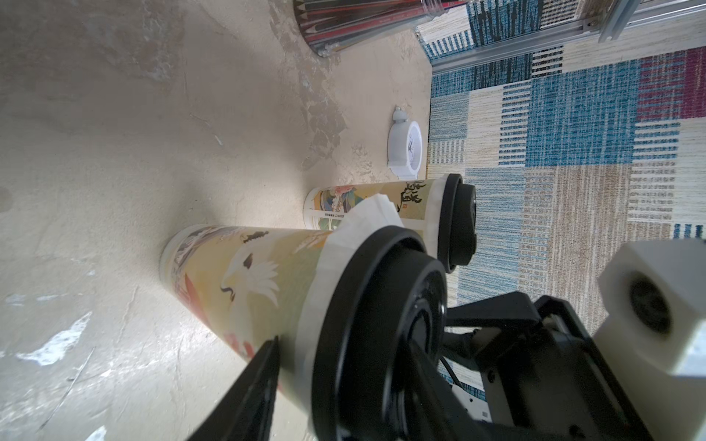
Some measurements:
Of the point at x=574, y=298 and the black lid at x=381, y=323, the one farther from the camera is the point at x=574, y=298.
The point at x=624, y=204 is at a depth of 56cm.
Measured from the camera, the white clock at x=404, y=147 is 48cm away.
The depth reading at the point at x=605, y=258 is 58cm.
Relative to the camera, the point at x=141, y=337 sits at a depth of 18cm.
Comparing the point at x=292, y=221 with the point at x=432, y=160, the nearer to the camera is the point at x=292, y=221.
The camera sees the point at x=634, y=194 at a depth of 55cm.
